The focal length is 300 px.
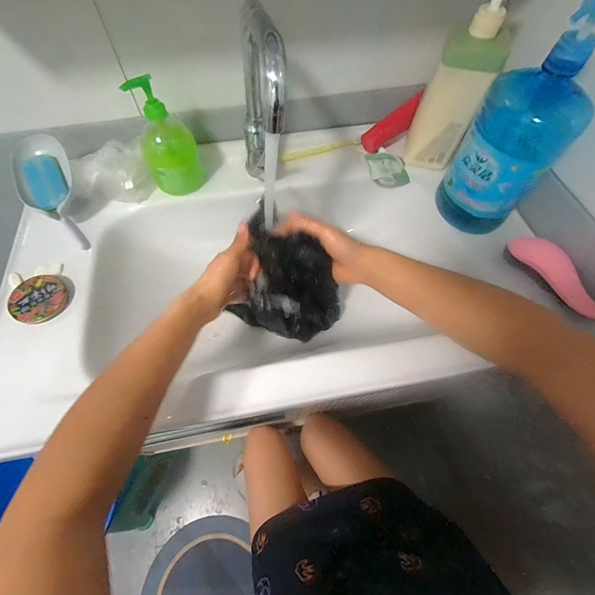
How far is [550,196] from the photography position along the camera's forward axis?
463 millimetres

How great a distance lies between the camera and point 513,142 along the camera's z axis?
0.373m

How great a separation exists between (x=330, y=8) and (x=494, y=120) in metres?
0.299

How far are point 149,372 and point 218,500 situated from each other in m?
0.875

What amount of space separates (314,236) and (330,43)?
0.337 m

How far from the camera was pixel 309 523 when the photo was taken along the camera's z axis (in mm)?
530

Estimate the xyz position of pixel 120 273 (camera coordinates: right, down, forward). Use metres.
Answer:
(-0.293, -0.039, 0.479)

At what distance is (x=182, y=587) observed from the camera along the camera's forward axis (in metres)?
0.831

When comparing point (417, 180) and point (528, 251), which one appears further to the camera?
point (417, 180)

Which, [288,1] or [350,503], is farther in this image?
[350,503]

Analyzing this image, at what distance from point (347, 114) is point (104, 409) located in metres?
0.599

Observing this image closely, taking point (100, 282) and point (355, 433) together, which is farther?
point (355, 433)

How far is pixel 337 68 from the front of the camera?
508 mm

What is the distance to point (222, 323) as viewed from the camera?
1.716 ft

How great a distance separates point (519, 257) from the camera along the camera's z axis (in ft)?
1.448

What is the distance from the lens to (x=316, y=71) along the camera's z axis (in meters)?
0.506

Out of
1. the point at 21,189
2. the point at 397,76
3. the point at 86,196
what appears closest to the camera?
the point at 21,189

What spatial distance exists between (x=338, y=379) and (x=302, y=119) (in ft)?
1.531

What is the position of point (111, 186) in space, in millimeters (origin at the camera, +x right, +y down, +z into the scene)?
(-302, -180, 471)

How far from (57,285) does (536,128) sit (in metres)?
0.628

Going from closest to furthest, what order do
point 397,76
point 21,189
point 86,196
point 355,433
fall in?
point 21,189
point 86,196
point 397,76
point 355,433

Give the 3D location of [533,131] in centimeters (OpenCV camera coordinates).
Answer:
(26.4, -18.6, 35.7)

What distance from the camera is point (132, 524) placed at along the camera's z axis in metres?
0.837
